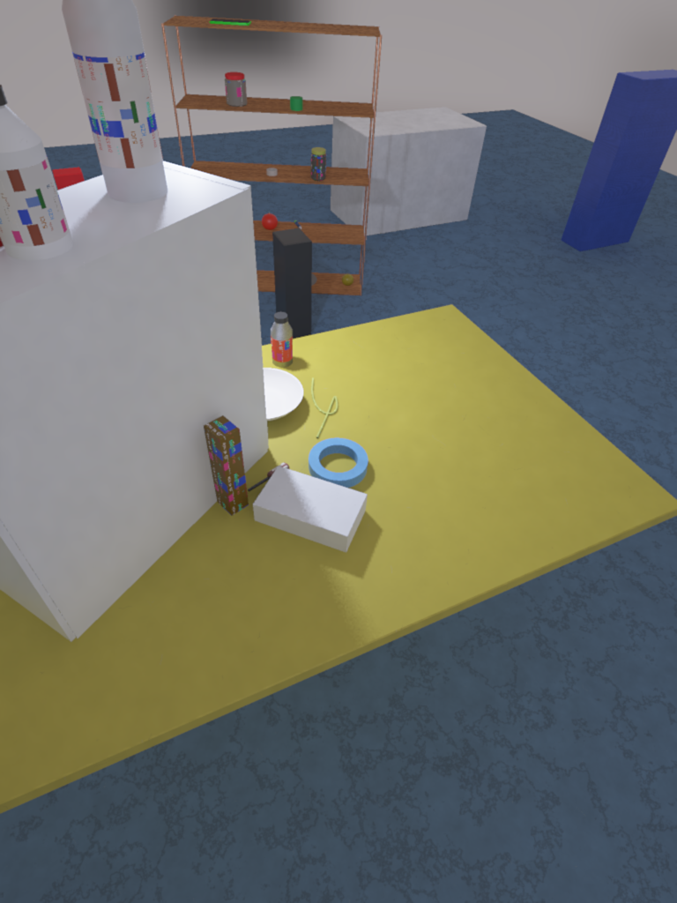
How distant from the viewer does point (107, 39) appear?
56.6cm

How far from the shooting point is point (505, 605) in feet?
5.20

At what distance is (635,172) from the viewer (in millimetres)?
3088

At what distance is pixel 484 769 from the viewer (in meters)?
1.28

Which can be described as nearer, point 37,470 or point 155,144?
point 37,470

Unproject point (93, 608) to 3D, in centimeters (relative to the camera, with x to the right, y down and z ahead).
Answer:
(-36.3, 23.2, 80.0)

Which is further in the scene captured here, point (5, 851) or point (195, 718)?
point (5, 851)

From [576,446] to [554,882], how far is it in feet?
3.00

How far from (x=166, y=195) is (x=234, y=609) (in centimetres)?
59.8

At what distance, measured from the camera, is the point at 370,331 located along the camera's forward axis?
141.6 cm

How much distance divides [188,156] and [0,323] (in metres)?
4.47

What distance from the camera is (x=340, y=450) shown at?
3.556 feet

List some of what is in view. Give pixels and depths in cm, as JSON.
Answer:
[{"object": "bottle", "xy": [281, 340], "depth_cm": 123.4}]

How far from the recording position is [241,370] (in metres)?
0.89

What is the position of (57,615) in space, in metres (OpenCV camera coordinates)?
(-0.387, 0.226, 0.744)

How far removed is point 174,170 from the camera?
2.522 feet

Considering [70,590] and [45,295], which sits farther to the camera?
[70,590]

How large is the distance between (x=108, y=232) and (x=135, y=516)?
0.39m
